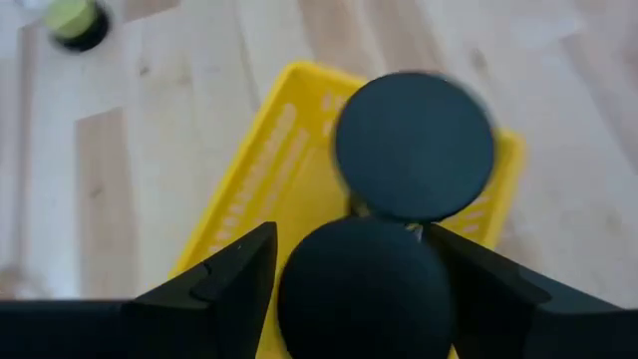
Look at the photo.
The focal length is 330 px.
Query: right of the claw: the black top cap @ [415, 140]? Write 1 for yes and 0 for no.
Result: 1
